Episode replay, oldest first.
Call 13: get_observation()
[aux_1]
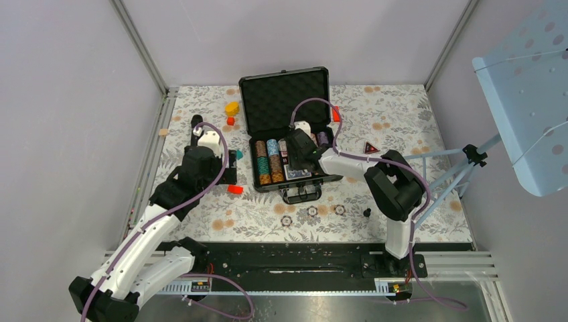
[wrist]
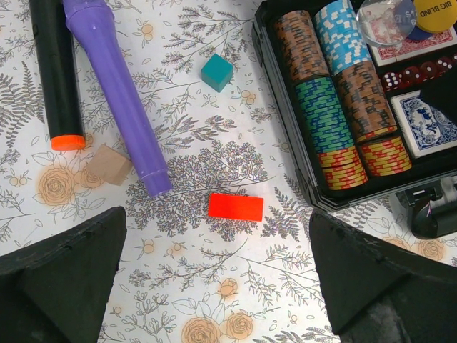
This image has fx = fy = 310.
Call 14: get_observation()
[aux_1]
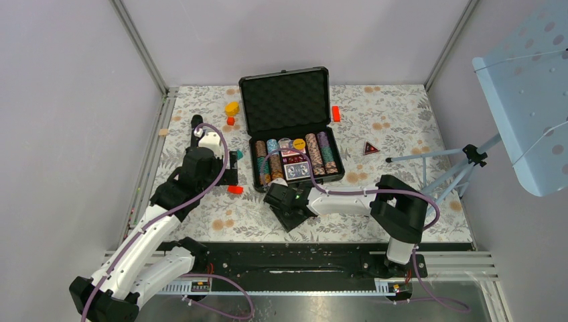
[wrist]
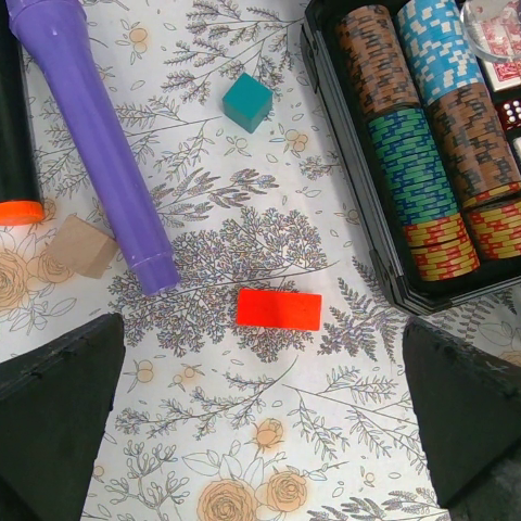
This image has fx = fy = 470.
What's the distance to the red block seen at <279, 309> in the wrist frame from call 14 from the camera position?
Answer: Maybe 308 millimetres.
